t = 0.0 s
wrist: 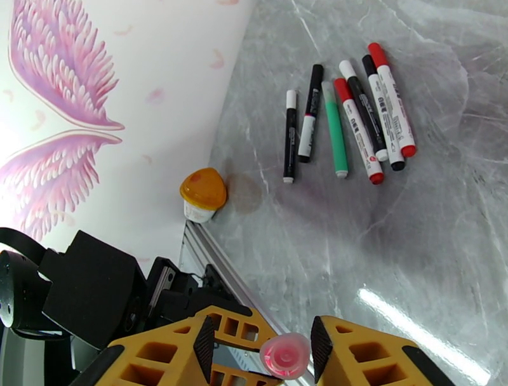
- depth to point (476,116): 17.1 centimeters
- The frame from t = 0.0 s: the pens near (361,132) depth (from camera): 27.3 centimeters
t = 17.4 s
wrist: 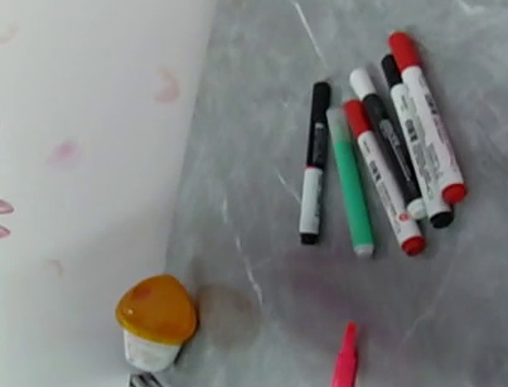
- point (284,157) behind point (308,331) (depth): 8.8 centimeters
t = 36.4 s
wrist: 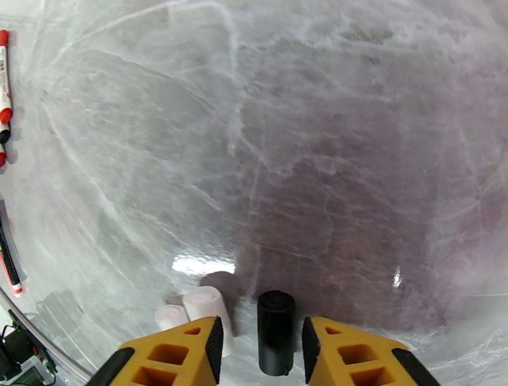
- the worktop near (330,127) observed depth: 8.2 centimeters
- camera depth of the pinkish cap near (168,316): 11.2 centimeters
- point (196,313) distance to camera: 9.7 centimeters
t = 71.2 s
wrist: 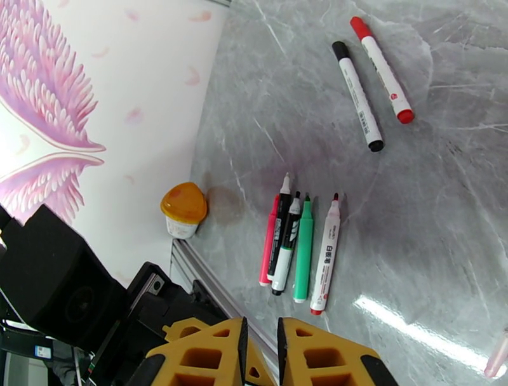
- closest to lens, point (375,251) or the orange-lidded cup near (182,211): point (375,251)
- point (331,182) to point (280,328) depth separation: 20.5 centimeters
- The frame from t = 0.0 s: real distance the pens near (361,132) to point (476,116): 13.4 centimeters
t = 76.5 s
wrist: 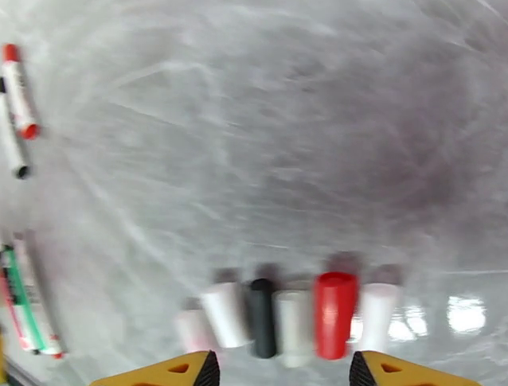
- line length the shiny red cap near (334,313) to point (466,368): 7.7 centimeters
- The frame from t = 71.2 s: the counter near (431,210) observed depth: 18.7 centimeters
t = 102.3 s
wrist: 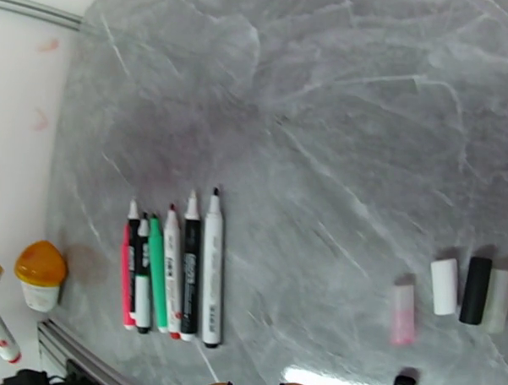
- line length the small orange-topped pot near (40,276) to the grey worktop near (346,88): 52.7 centimeters
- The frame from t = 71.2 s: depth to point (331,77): 29.3 centimeters
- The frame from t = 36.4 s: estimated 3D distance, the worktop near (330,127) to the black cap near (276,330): 7.4 centimeters
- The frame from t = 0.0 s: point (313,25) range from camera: 37.6 centimeters
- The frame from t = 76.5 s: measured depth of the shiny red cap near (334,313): 13.0 centimeters
